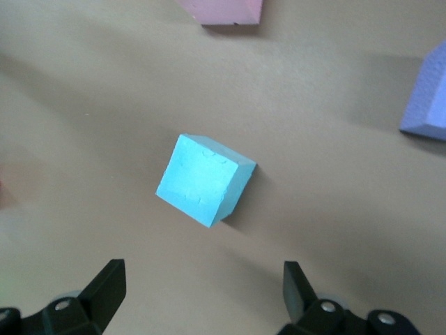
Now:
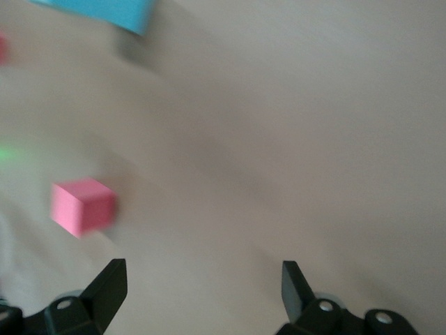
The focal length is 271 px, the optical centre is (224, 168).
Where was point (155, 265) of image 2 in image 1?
out of view
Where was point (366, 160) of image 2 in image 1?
out of view
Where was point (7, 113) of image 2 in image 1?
[12, 274]
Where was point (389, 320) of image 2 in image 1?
on the gripper
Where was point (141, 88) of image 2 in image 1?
[251, 279]
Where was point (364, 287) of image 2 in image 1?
out of view
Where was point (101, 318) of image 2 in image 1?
on the gripper
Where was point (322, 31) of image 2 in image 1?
out of view
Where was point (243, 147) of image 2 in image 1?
out of view
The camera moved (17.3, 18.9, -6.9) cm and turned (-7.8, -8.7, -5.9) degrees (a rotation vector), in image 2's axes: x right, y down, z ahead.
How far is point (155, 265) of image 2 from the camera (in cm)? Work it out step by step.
In image 1: out of view, so can't triangulate
Depth ≈ 39.5 cm
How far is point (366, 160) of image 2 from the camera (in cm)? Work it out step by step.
In image 1: out of view, so can't triangulate
Depth ≈ 23.7 cm
